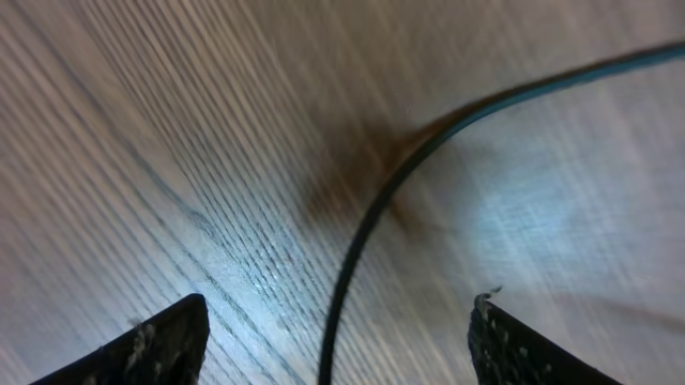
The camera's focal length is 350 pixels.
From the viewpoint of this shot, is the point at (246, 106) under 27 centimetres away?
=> yep
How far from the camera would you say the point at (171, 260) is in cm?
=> 13.7 centimetres
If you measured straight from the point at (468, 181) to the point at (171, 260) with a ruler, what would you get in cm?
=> 11.6 centimetres
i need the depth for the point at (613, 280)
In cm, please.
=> 11.8 centimetres
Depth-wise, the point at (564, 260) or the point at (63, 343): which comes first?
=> the point at (564, 260)
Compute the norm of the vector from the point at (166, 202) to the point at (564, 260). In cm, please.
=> 14.6 centimetres
